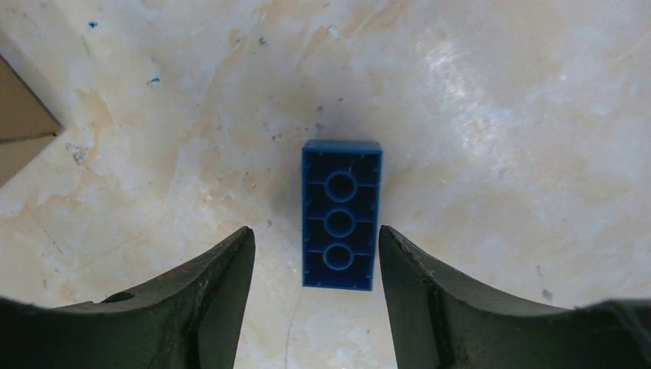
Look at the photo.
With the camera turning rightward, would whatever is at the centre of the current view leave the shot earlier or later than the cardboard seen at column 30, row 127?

later

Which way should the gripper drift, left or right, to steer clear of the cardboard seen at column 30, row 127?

right

